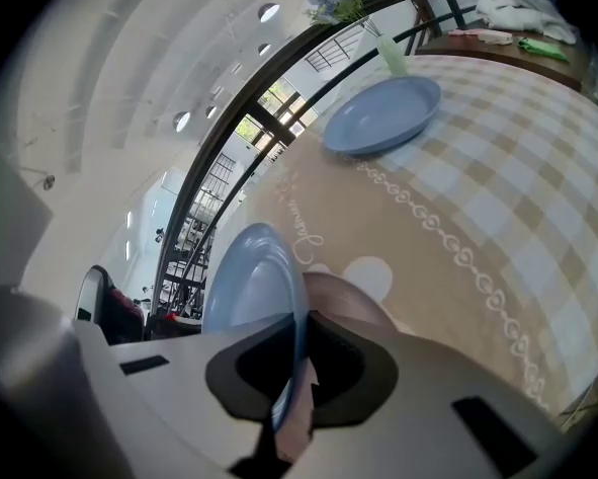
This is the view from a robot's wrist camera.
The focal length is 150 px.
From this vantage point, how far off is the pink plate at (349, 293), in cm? 17.6cm
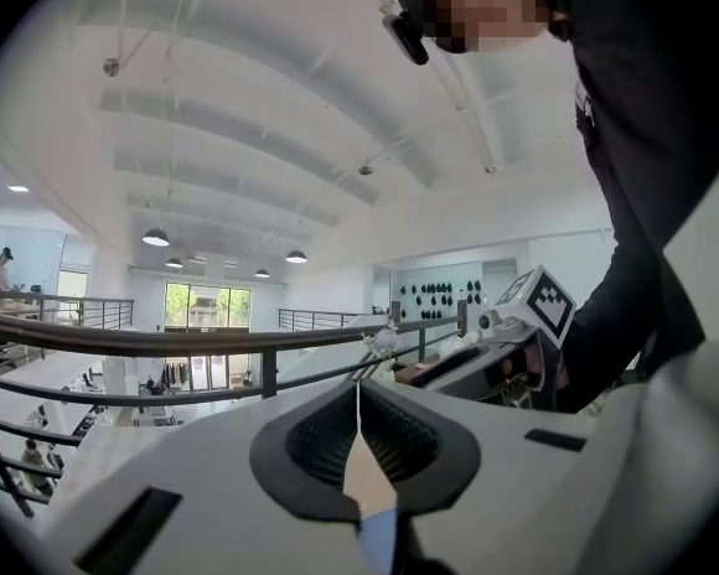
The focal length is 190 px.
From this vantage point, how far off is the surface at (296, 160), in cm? 289.6cm
